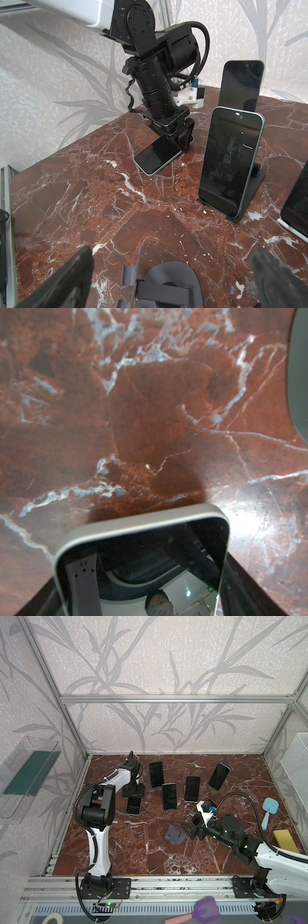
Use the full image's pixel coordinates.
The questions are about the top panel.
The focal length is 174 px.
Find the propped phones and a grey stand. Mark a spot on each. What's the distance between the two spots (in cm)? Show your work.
Propped phones: at (230, 160), depth ≈ 24.5 cm
Grey stand: at (170, 271), depth ≈ 24.3 cm
Gap across the image ≈ 17.0 cm
Depth gap = 24.5 - 24.3 = 0.2 cm
Straight-line distance = sqrt(gap across the image^2 + depth gap^2) = sqrt(17.0^2 + 0.2^2) = 17.0 cm
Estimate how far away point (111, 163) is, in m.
0.452
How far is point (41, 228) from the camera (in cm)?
34.6
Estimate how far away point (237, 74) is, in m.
0.325
